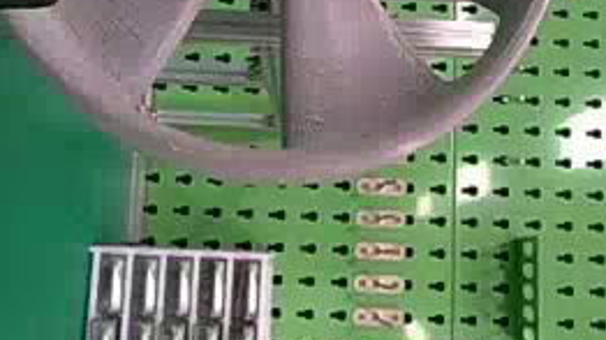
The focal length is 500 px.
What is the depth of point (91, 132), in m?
0.605
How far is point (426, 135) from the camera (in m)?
0.230
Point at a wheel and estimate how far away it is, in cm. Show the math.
Location: (368, 105)
Opposite edges: (26, 45), (528, 45)
Apparent size = 528 - 26 = 502 px
Actual size ≈ 22.5 cm
Depth = focal length · actual size / apparent size = 500 · 22.5 / 502 = 22.4 cm
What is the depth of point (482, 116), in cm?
78.2
